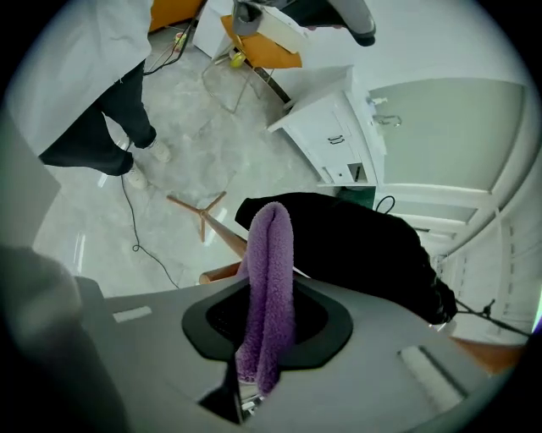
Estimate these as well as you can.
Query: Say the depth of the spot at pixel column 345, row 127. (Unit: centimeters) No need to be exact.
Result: 72 cm.
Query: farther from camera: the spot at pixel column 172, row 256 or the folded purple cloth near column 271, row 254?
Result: The spot at pixel column 172, row 256.
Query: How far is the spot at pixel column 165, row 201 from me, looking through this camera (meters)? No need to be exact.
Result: 0.67 m.
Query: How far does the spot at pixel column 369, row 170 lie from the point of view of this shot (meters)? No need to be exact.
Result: 0.94 m.
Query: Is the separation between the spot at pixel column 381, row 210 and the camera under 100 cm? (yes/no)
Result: No.
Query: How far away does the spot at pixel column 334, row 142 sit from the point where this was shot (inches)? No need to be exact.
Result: 35 in.
